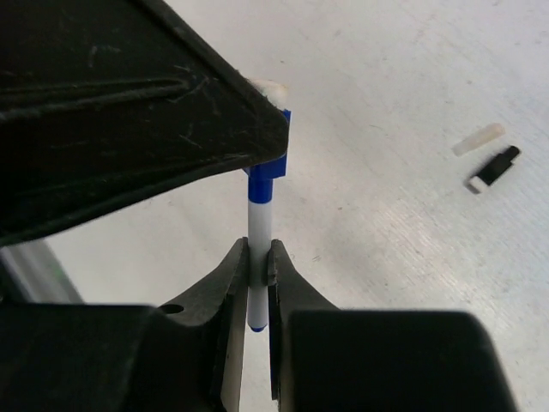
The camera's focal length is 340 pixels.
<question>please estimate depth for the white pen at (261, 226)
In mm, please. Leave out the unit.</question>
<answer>128</answer>
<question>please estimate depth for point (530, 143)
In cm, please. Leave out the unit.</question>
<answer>24.5</answer>
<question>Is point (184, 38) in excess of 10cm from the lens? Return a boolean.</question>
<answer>false</answer>
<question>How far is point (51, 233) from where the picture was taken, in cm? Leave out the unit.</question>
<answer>6.7</answer>
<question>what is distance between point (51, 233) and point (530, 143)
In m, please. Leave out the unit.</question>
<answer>0.298</answer>
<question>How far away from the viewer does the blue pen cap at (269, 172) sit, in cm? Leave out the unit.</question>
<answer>10.9</answer>
